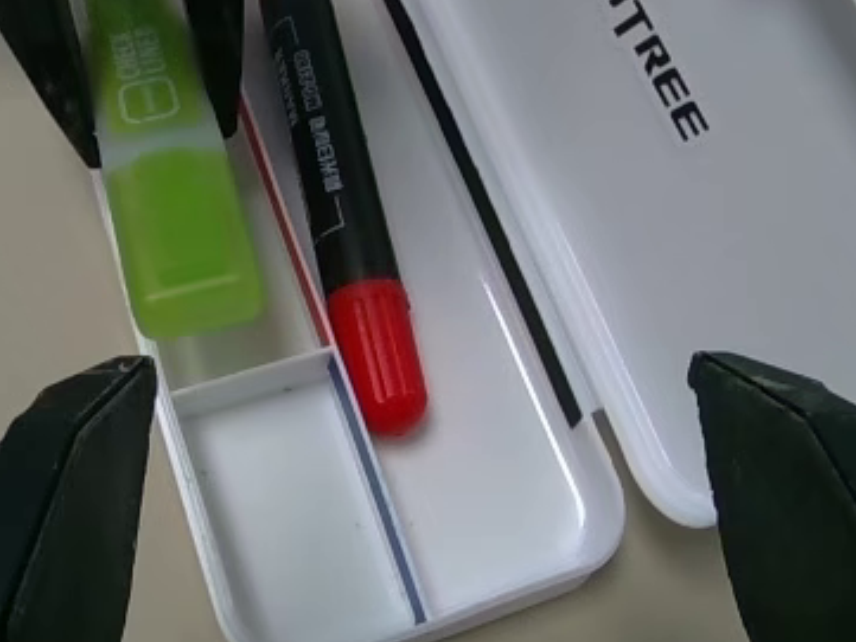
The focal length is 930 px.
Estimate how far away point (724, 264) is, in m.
0.177
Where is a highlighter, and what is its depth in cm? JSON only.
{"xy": [167, 171], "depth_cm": 18.9}
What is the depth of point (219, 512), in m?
0.199
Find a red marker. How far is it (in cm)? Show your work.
Location: (347, 221)
Edges: (306, 210), (377, 192)
Apparent span = √((377 − 306)² + (210 − 192)²) = 73 px
Actual span ≈ 1.7 cm
Depth = focal length × actual span / apparent span = 930 × 1.7 / 73 = 21.7 cm
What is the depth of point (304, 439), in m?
0.205
